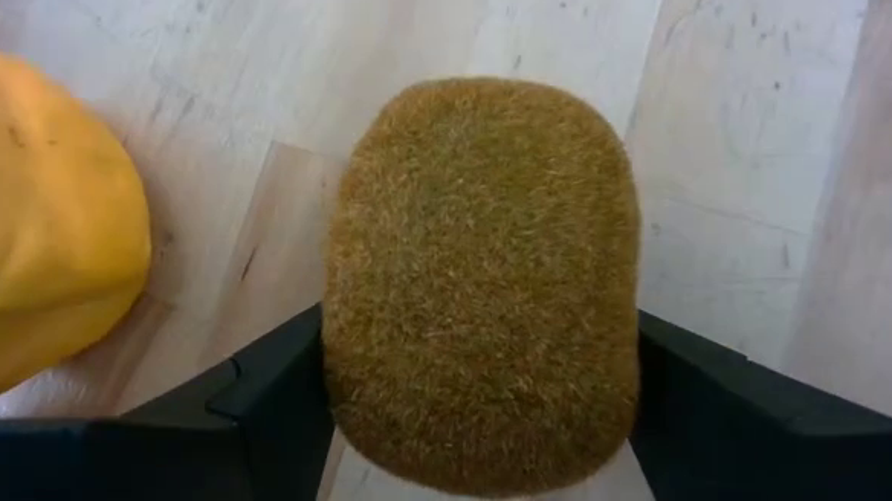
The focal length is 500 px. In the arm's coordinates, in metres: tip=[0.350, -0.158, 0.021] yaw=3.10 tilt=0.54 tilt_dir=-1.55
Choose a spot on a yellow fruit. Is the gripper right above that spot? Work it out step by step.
Yellow fruit: pixel (20, 234)
Going straight down, the gripper lands at: (474, 316)
Offset right in the image: about -0.079 m
Offset up in the image: about 0.014 m
Image right, in the arm's axes = (cos(yaw), sin(yaw)) = (cos(3.10), sin(3.10)) = (-0.999, 0.042)
Image up, in the arm's axes = (-sin(yaw), cos(yaw)) = (-0.042, -0.999)
Move = offset right * image right + offset up * image up = -0.079 * (-0.999, 0.042) + 0.014 * (-0.042, -0.999) = (0.078, -0.017) m
New position = tip + move = (0.350, -0.158) + (0.078, -0.017) = (0.428, -0.175) m
Length of the move = sqrt(0.078^2 + (-0.017)^2) = 0.080 m
Lined up (within 0.02 m)? 0.080 >= 0.02, so no
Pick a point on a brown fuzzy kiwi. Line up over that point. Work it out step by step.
Brown fuzzy kiwi: pixel (478, 280)
Going straight down, the gripper lands at: (474, 316)
Offset right in the image: about 0.000 m
Offset up in the image: about 0.005 m
Image right, in the arm's axes = (cos(yaw), sin(yaw)) = (cos(3.10), sin(3.10)) = (-0.999, 0.042)
Image up, in the arm's axes = (-sin(yaw), cos(yaw)) = (-0.042, -0.999)
Move = offset right * image right + offset up * image up = 0.000 * (-0.999, 0.042) + 0.005 * (-0.042, -0.999) = (0.000, -0.005) m
New position = tip + move = (0.350, -0.158) + (0.000, -0.005) = (0.350, -0.163) m
Length of the move = sqrt(0.000^2 + (-0.005)^2) = 0.005 m
Already lined up (within 0.02 m)? 0.005 < 0.02, so yes
